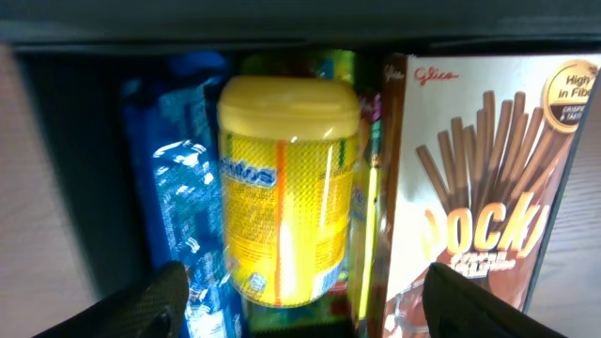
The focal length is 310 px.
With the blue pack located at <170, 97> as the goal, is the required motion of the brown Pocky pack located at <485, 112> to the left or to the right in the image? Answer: left
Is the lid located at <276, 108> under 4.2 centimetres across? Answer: yes
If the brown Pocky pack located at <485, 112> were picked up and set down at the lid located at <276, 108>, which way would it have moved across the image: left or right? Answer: left
